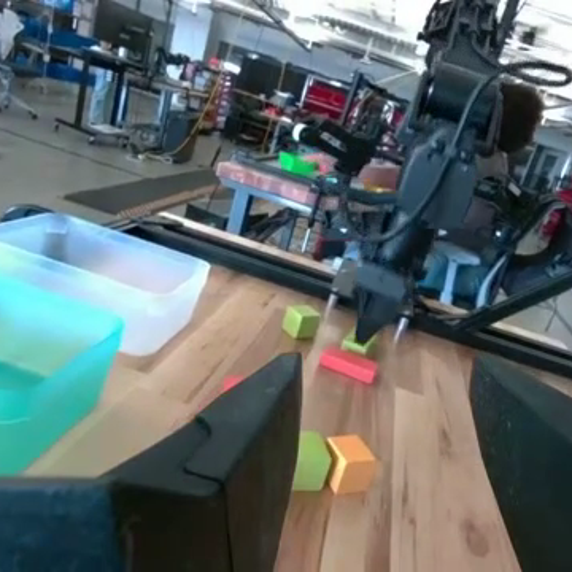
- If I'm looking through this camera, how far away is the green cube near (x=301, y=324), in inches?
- Maybe 23.5 inches.
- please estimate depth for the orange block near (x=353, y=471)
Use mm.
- Maybe 370 millimeters.
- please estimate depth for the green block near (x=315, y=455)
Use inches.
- 14.2 inches from the camera.
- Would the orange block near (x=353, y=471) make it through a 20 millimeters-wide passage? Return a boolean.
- false
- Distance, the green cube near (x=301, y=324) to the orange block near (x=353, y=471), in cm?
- Roughly 25.1 centimeters in a straight line.
